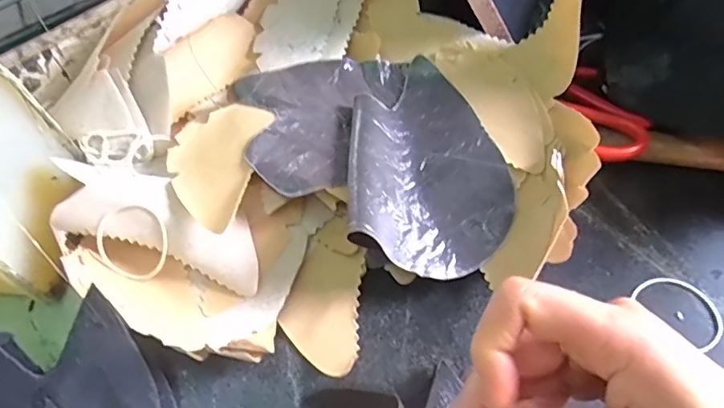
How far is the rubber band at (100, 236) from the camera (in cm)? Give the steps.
Endpoints: (136, 204), (136, 281)
Actual size ≈ 5.2 cm
Size in the image = 281 - 204 = 77 px
Focal length ≈ 530 px
Depth = focal length * actual size / size in the image = 530 * 5.2 / 77 = 35.8 cm
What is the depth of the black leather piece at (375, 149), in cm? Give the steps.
Endpoints: (240, 79), (496, 249)
Actual size ≈ 22.1 cm
Size in the image = sqrt((496 - 240)^2 + (249 - 79)^2) = 307 px
Depth = focal length * actual size / size in the image = 530 * 22.1 / 307 = 38.2 cm
